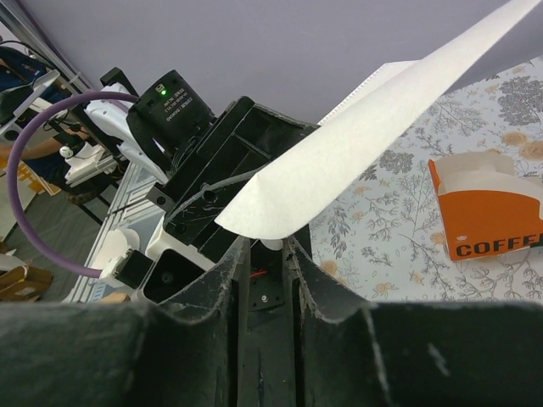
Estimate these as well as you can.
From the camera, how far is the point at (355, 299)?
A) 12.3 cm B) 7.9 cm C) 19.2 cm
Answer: B
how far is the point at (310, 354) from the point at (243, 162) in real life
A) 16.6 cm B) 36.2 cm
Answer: A
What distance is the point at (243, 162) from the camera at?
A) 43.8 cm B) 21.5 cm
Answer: B
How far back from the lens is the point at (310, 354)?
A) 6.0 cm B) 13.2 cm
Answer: A
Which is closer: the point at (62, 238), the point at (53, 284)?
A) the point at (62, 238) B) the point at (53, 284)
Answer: B
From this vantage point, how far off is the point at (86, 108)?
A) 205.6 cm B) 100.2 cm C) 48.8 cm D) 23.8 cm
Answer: C
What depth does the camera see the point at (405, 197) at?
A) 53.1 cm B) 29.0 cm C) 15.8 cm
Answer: A
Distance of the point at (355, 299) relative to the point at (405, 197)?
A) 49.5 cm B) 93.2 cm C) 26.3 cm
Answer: A
